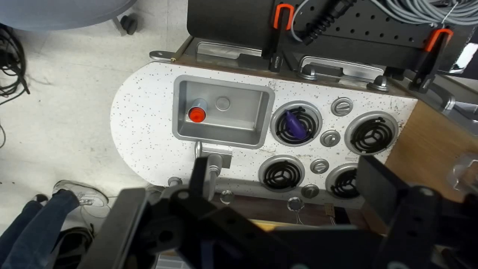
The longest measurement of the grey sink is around 25.3 centimeters.
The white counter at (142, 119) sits 73.3 centimeters from the camera.
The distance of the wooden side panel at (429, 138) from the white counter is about 70.8 centimeters.
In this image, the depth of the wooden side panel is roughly 63.3 centimeters.
